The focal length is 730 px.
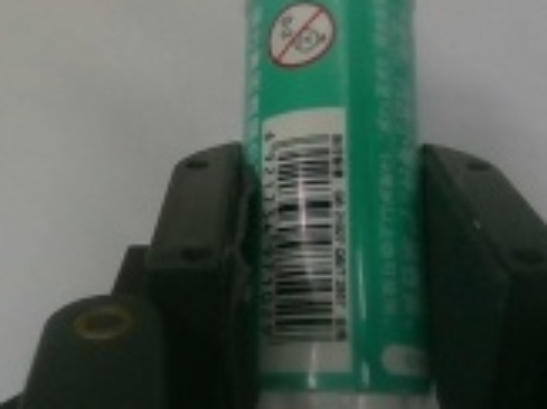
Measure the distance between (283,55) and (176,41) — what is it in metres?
0.097

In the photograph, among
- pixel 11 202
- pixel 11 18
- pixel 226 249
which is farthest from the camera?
pixel 11 18

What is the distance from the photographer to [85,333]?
6.1 cm

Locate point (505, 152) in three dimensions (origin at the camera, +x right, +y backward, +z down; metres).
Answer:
(0.052, -0.166, -0.012)

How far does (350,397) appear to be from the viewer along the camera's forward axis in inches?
2.93

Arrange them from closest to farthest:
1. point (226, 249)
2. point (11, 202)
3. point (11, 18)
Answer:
point (226, 249), point (11, 202), point (11, 18)

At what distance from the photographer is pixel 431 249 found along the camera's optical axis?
83 millimetres

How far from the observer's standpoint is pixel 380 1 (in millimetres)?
89

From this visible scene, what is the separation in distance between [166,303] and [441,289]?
0.031 meters

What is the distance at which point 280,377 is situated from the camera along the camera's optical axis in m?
0.076

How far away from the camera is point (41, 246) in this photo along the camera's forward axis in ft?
0.518

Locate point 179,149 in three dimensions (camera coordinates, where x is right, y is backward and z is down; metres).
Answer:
(-0.022, -0.167, -0.013)

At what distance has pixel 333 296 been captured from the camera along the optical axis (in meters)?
0.077

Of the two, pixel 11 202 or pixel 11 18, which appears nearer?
pixel 11 202

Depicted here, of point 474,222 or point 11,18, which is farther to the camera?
point 11,18

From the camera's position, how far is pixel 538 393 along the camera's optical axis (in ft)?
0.223

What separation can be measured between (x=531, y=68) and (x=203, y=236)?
0.432ft

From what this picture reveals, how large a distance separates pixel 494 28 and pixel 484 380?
13.2cm

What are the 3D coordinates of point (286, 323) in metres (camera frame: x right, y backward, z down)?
(0.001, -0.077, 0.012)

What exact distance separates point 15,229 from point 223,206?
0.099m

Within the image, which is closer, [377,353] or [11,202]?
[377,353]

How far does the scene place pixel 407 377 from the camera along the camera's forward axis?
77 mm

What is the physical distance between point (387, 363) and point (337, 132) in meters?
0.026
